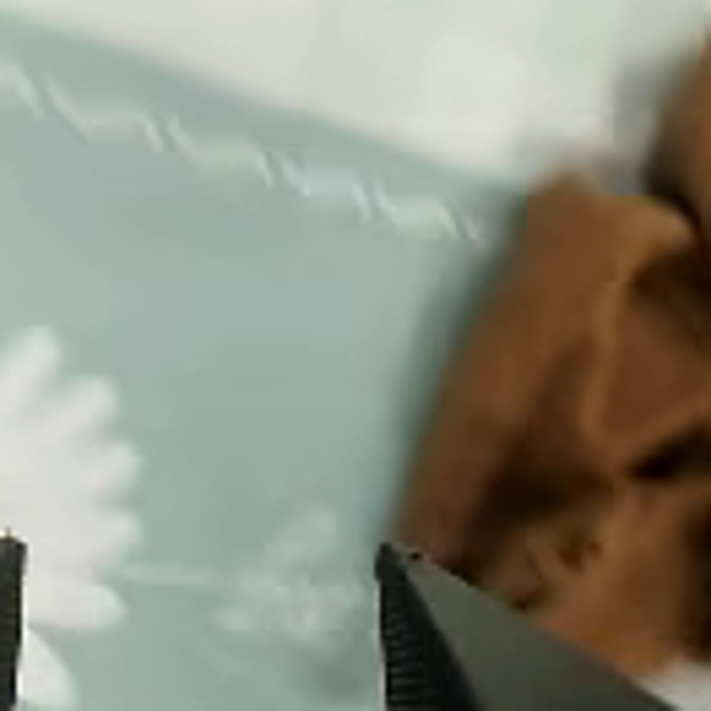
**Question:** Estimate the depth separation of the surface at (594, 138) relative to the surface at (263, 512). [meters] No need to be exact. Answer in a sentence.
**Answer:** The surface at (594, 138) is more remote from the camera than the surface at (263, 512) by 0.07 m.

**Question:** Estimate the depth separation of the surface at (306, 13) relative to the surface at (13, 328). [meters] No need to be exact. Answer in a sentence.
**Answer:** The surface at (306, 13) is more remote from the camera than the surface at (13, 328) by 0.05 m.

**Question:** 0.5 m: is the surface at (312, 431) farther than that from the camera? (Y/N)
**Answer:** N

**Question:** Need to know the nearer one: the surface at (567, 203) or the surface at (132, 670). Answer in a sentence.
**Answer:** Between the surface at (132, 670) and the surface at (567, 203), the nearer to the camera turns out to be the surface at (132, 670).

